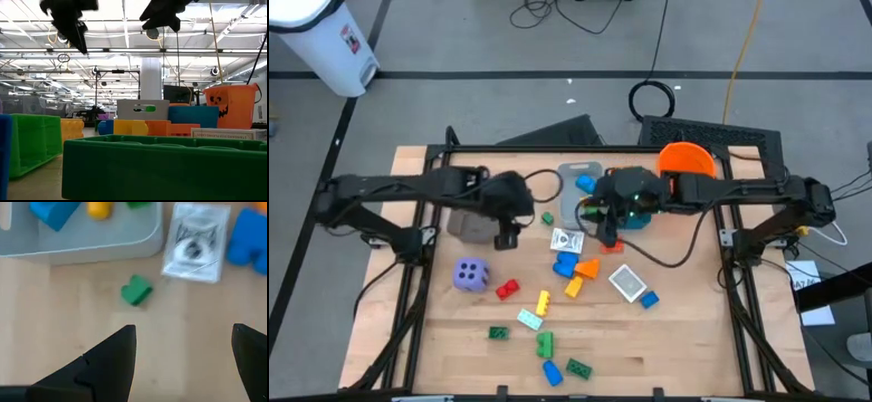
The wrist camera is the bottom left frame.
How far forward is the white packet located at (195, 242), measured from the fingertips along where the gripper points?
7.6 inches
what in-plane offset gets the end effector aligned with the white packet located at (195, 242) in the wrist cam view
1.2 inches right / 0.3 inches up
